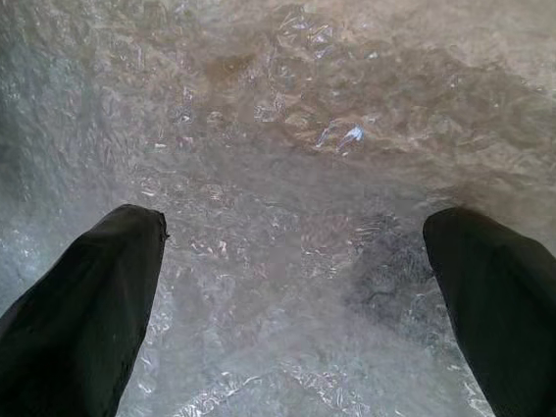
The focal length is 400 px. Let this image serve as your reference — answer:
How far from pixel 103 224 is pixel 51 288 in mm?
22

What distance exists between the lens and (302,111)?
0.314 ft

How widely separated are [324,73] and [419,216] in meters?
0.04

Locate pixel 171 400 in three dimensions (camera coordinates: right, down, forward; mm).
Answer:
(-47, 84, 175)

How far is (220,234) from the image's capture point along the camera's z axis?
5.09 inches

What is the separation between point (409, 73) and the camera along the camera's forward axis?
3.28 inches

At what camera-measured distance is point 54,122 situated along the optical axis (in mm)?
146

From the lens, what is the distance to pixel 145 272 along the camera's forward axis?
8.5 centimetres

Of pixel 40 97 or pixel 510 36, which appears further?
pixel 40 97

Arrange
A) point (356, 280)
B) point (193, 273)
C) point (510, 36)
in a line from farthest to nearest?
point (193, 273)
point (356, 280)
point (510, 36)

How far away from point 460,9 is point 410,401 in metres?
0.11

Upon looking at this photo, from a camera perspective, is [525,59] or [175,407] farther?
[175,407]

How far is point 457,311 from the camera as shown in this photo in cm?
8.8

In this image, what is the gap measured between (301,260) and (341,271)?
0.042ft

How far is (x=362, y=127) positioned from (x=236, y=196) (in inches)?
1.82

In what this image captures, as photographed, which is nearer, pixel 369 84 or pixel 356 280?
pixel 369 84

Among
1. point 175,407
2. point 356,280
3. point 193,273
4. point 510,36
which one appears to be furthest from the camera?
point 175,407

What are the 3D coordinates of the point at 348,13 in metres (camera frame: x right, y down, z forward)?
(0.015, -0.041, 0.082)

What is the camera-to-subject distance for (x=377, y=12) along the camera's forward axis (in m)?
0.08

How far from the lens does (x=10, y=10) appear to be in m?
0.13

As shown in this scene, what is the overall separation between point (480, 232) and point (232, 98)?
0.07 metres

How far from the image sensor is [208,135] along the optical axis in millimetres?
113

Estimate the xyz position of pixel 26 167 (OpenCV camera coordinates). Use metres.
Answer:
(-0.113, -0.019, 0.173)
